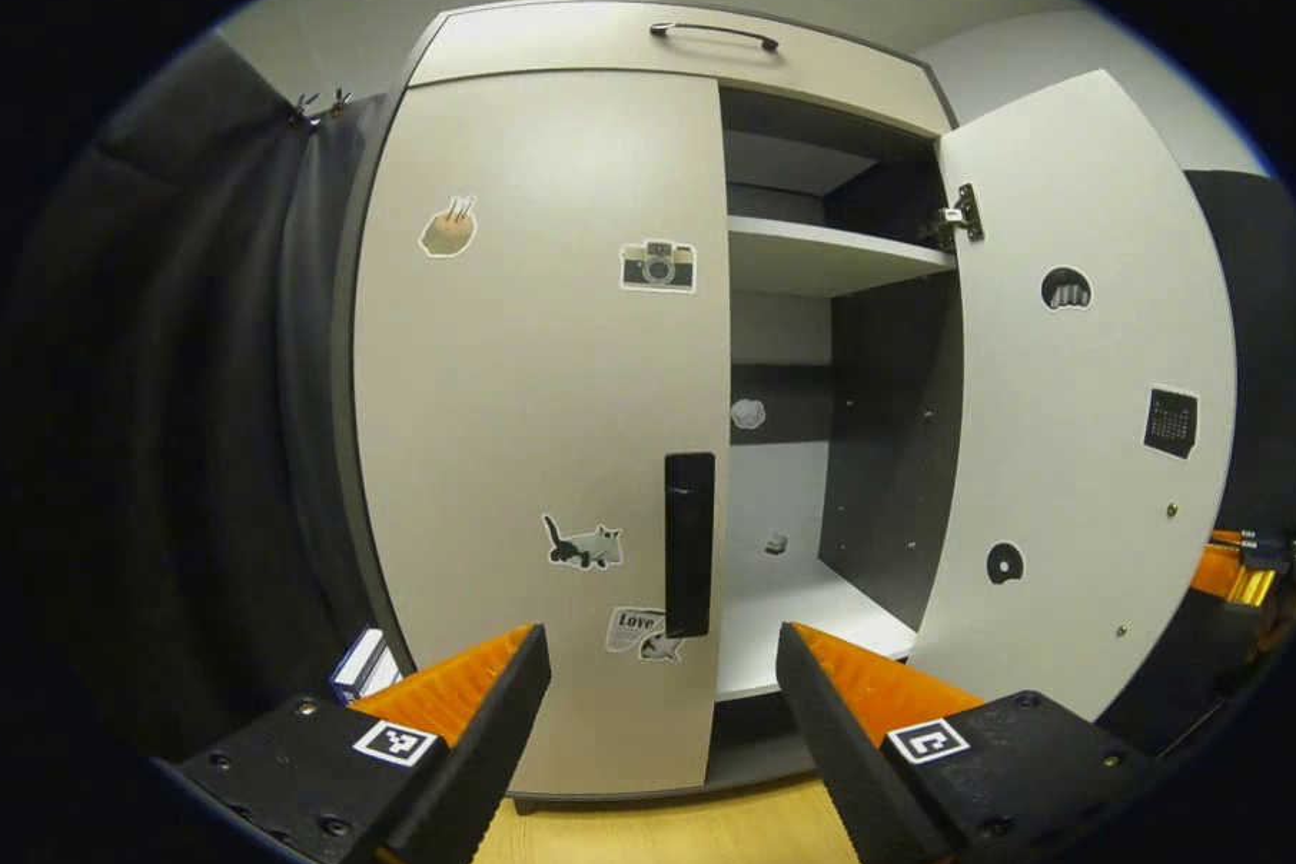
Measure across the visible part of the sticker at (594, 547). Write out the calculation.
Real span ~ 5.0 cm
Endpoints: (548, 538), (621, 553)
Apparent span = sqrt((621 - 548)**2 + (553 - 538)**2) = 75 px
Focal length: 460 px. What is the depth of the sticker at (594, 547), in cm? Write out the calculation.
Depth = focal length * real span / apparent span = 460 * 5.0 / 75 = 30.7 cm
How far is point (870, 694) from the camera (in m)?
0.09
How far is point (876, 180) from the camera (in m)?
0.42
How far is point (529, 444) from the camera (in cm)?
27.5
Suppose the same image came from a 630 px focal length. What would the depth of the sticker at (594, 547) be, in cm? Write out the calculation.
Depth = focal length * real span / apparent span = 630 * 5.0 / 75 = 42.0 cm
